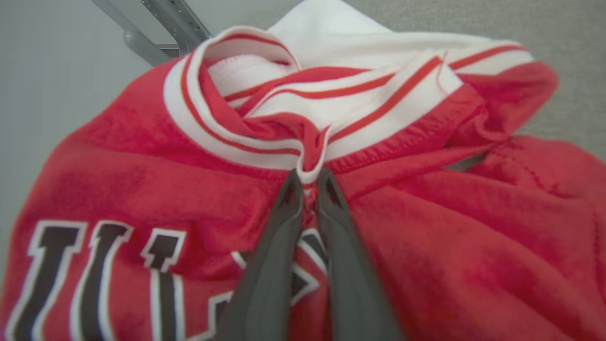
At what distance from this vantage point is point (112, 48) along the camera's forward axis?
393 mm

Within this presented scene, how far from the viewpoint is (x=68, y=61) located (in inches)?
13.07

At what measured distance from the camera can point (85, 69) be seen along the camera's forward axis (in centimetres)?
35.5

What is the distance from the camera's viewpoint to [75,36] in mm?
338

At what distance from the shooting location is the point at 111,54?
15.44 inches

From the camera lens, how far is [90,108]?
36.4 cm

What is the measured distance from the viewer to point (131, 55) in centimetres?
42.6

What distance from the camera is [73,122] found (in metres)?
0.342
